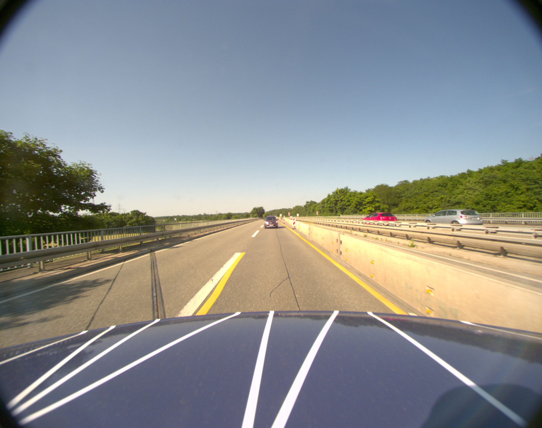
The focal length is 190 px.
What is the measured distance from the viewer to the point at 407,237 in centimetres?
927

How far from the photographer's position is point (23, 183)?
6.93 metres

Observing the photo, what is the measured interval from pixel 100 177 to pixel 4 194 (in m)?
4.37

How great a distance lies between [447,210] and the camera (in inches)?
1491

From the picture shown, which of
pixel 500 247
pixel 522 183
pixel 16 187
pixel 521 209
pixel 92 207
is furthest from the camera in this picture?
pixel 522 183

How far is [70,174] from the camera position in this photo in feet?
29.1

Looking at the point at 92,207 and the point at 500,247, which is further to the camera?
the point at 92,207

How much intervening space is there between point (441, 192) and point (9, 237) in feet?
228

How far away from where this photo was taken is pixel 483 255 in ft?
21.8

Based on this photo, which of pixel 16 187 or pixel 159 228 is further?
pixel 159 228

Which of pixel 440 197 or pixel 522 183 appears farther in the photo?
pixel 440 197

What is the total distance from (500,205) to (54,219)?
169ft

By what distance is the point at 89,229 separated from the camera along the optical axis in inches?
408

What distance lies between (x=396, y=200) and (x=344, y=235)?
190 ft

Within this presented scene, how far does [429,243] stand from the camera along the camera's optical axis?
27.6 feet

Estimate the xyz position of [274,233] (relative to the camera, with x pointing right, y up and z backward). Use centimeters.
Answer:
(18, -156, -1750)

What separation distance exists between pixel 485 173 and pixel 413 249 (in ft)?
159

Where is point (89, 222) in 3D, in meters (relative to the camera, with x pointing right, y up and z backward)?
(-10.01, -0.37, -10.42)

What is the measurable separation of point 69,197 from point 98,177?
6.97ft

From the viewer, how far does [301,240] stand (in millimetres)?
12592

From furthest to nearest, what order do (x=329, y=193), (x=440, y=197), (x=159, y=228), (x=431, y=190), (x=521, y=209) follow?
(x=329, y=193), (x=431, y=190), (x=440, y=197), (x=521, y=209), (x=159, y=228)

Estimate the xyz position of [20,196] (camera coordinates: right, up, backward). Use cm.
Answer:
(-990, 78, -749)

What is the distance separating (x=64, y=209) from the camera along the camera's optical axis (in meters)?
9.67
